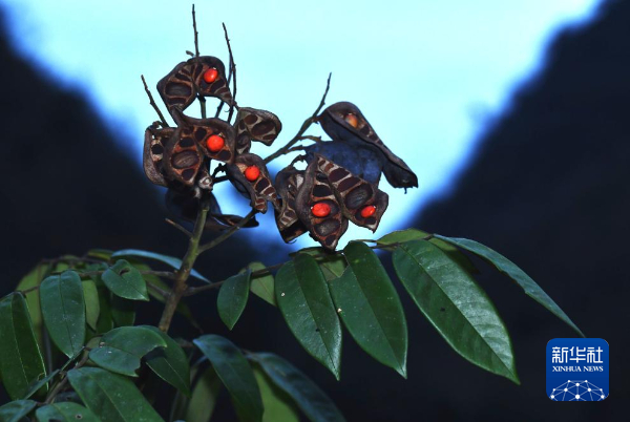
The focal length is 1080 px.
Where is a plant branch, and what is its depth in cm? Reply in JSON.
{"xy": [185, 268], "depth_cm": 62.3}
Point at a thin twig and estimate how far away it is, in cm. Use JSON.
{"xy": [302, 126], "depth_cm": 62.2}
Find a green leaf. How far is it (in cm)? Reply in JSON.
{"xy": [512, 275], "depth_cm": 54.3}
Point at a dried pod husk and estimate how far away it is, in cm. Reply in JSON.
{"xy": [363, 134], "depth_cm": 60.7}
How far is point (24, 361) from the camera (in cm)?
57.6
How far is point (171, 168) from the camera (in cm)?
56.4
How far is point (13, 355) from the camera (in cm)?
57.7
